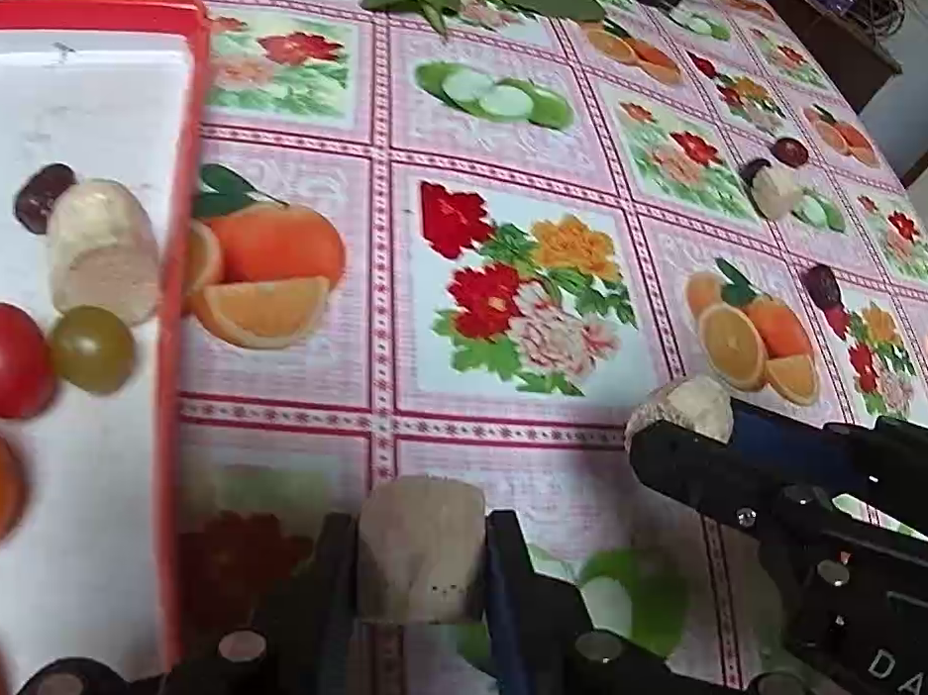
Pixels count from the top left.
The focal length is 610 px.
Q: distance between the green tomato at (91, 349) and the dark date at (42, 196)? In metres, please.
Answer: 0.067 metres
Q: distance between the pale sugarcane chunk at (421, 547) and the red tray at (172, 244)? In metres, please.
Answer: 0.113 metres
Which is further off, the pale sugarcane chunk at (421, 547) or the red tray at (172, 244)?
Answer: The red tray
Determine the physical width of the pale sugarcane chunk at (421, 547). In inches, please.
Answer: 0.9 inches
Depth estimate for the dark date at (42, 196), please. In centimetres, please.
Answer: 16.8 centimetres
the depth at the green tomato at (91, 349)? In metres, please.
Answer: 0.148 metres
